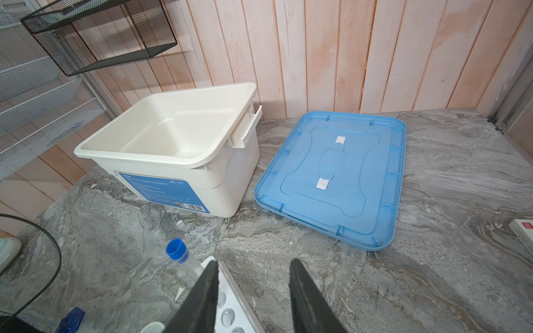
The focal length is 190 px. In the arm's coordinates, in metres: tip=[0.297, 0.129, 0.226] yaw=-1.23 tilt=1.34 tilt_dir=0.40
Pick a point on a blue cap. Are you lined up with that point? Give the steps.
Blue cap: pixel (176, 247)
Where the gripper would land if it went straight down: below the image
Gap right in the image ≈ -0.085 m
Gap up in the image ≈ 0.046 m
Image right, in the arm's axes = (cos(yaw), sin(yaw)) = (cos(-1.23), sin(-1.23)) = (0.334, -0.942)
Image up, in the arm's axes = (-sin(yaw), cos(yaw)) = (0.942, 0.334)
Move = gap right * image right + gap up * image up = -0.085 * (0.334, -0.942) + 0.046 * (0.942, 0.334) = (0.015, 0.095) m
New position = tip + move = (0.297, 0.129) + (0.015, 0.095) = (0.312, 0.224) m
Distance to move = sqrt(0.015^2 + 0.095^2) = 0.096 m
Lined up (within 0.02 m)? 0.096 >= 0.02, so no
